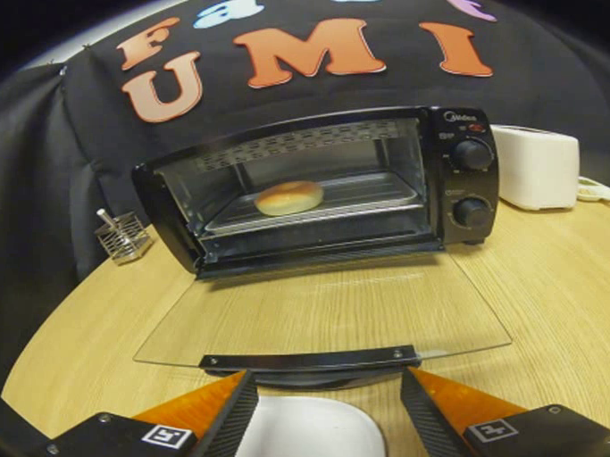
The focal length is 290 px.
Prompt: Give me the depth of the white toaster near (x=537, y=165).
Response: 29.7 centimeters

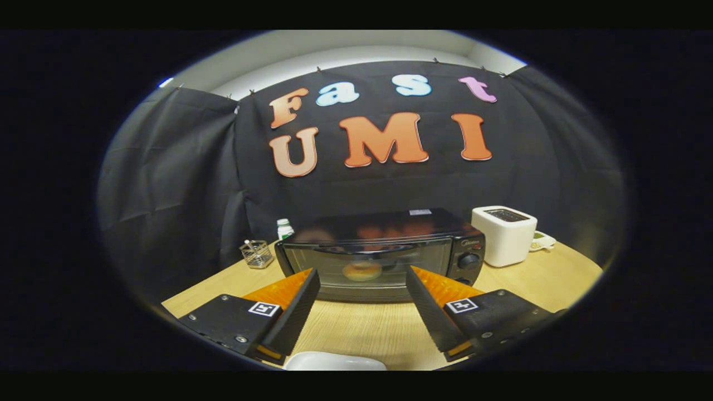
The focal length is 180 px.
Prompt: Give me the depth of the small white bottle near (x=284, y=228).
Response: 51.3 centimeters

